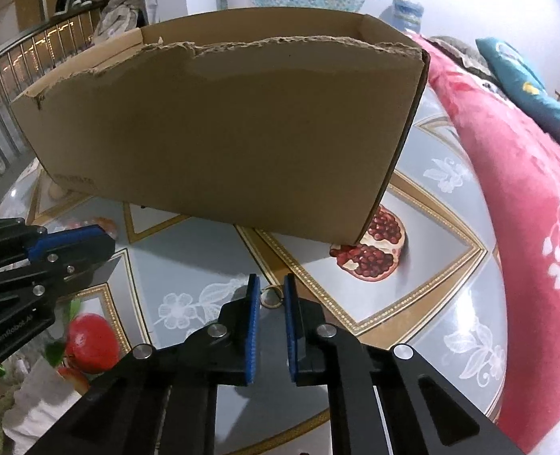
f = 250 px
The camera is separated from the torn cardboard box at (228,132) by 9.4 cm.
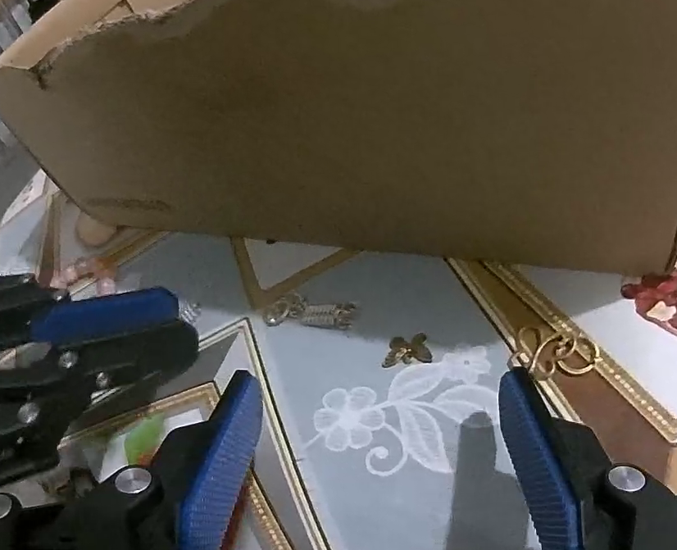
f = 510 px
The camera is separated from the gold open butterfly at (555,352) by 13.4 cm.
